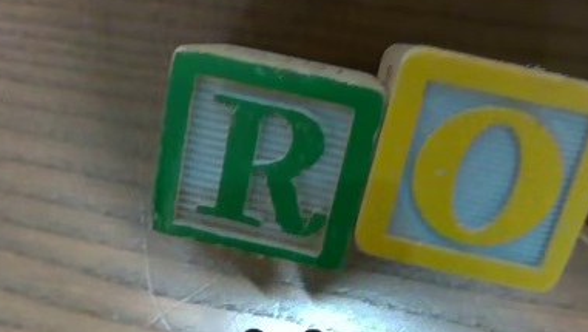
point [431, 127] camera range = 6.8 centimeters
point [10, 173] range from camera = 10.7 centimeters
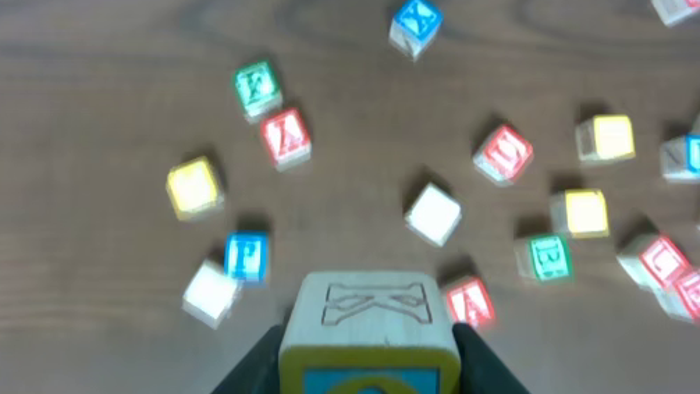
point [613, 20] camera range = 39.3 centimeters
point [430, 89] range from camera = 38.4 centimeters
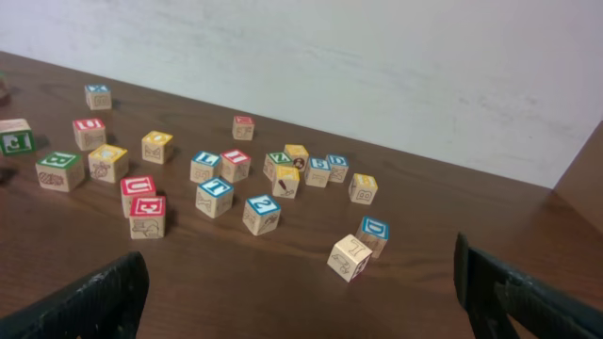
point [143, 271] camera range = 9.1 centimeters
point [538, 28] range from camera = 51.8 centimeters
